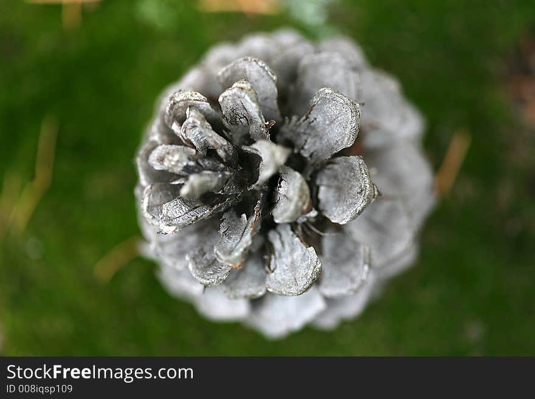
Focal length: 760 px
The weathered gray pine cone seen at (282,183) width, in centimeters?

approximately 5.2 cm

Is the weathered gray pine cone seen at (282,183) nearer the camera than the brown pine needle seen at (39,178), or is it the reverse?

the weathered gray pine cone

